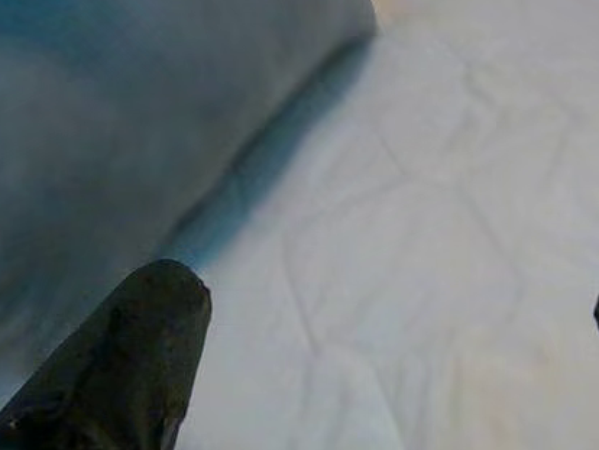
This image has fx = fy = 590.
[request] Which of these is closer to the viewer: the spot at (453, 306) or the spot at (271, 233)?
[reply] The spot at (453, 306).
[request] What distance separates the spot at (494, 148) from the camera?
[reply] 14.1 inches.
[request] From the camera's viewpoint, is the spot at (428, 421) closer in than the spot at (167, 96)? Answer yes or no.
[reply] Yes.
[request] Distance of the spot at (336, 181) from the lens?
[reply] 15.3 inches.
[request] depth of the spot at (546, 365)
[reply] 9.9 inches.
